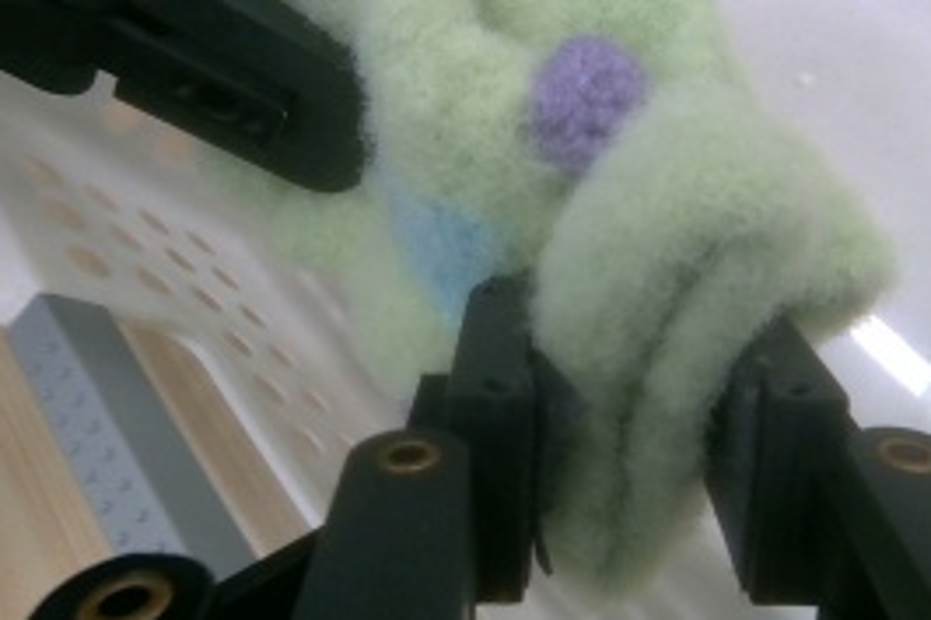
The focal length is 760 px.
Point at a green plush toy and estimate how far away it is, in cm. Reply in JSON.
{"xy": [586, 162], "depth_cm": 8.5}
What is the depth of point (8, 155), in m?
0.154
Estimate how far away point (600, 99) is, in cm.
8.4
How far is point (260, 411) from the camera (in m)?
0.155
